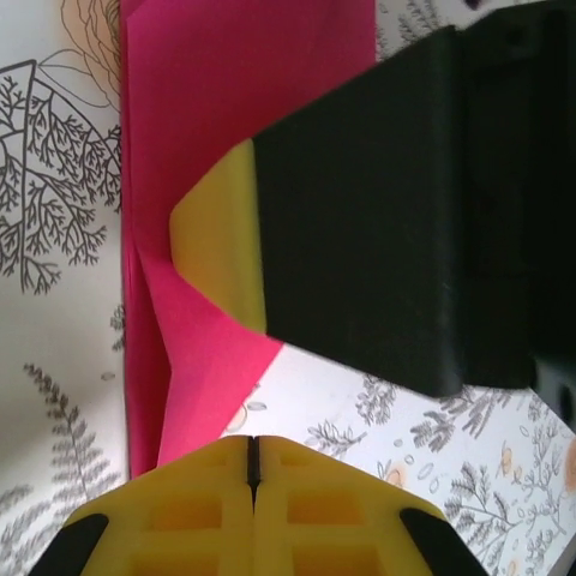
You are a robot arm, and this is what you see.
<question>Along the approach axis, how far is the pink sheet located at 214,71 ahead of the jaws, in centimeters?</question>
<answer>6.5 centimeters</answer>
